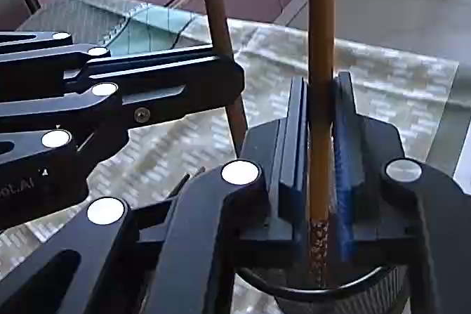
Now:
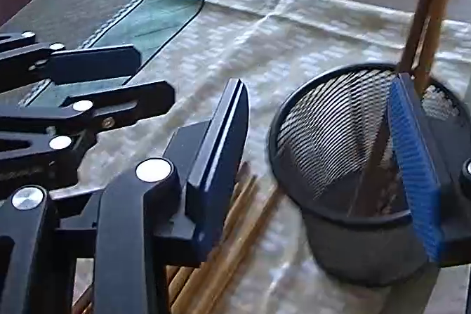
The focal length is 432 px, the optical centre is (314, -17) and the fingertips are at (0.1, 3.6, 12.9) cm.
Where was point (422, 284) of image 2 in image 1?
out of view
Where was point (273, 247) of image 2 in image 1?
[239, 291]
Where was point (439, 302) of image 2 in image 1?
out of view
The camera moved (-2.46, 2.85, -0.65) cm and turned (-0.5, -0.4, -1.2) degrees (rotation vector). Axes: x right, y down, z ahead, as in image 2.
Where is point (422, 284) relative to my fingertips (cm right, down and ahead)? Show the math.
In image 1: out of view, so can't triangulate
Estimated depth ≈ 19.0 cm
Right of the camera ≈ 5.9 cm
Down from the camera ≈ 16.5 cm
Offset = (right, down, depth) − fingertips = (5.9, 16.5, 19.0) − (0.1, 3.6, 12.9) = (5.8, 12.9, 6.1) cm
Between the fingers? no
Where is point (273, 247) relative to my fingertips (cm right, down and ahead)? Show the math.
In image 1: (239, 291)
Lens distortion: too large to triangulate
Estimated depth ≈ 22.2 cm
Right of the camera ≈ -2.5 cm
Down from the camera ≈ 15.7 cm
Offset = (right, down, depth) − fingertips = (-2.5, 15.7, 22.2) − (0.1, 3.6, 12.9) = (-2.6, 12.1, 9.3) cm
Between the fingers? no
